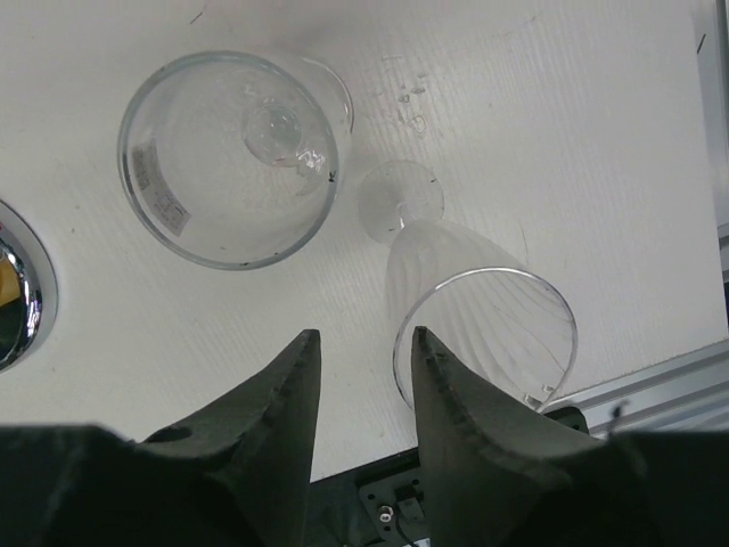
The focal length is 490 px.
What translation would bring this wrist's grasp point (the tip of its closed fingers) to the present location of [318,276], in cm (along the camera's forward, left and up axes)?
(19.9, 3.3, 1.7)

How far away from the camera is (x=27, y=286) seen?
1.075 feet

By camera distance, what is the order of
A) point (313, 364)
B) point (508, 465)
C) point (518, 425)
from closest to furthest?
point (508, 465)
point (518, 425)
point (313, 364)

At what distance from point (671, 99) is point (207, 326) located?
13.83 inches

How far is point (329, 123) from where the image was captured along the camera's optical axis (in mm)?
313

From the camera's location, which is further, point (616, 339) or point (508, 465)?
point (616, 339)

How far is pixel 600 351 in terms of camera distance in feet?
1.249

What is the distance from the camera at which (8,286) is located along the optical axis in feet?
1.067

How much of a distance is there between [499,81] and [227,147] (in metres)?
0.177

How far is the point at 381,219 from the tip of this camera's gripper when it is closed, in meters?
0.195

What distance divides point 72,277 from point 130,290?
1.55 inches

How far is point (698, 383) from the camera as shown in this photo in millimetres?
396

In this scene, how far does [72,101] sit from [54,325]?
157mm

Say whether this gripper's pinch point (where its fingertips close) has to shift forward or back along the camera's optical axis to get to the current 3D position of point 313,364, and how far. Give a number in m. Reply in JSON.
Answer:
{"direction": "back", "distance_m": 0.027}

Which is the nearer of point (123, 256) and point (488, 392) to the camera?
point (488, 392)

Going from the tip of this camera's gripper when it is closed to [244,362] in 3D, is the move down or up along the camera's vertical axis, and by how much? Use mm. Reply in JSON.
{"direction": "down", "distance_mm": 48}

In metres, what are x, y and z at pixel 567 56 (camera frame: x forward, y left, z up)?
(0.304, -0.127, 0.135)

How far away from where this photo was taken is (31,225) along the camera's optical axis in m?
0.328

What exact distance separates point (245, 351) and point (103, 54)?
0.701ft

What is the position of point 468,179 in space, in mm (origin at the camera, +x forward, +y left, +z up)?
(329, -70, 63)

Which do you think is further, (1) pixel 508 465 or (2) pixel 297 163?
(2) pixel 297 163

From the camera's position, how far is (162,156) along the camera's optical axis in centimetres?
11.7

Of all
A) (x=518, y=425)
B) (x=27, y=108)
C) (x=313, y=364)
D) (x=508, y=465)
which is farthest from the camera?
(x=27, y=108)

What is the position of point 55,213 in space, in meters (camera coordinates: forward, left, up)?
(0.325, 0.205, 0.039)

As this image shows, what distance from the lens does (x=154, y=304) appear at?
35.1 cm

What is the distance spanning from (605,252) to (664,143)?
0.268ft

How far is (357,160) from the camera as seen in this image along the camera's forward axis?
1.055ft
